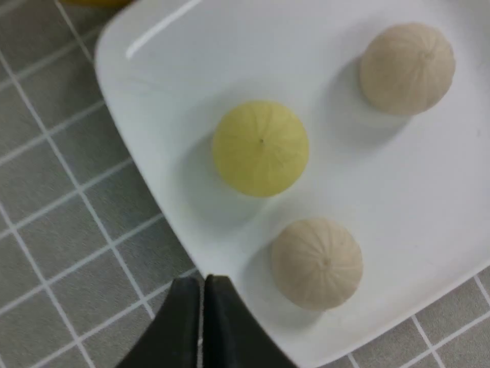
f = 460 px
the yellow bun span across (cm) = 5.4
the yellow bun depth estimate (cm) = 25.2
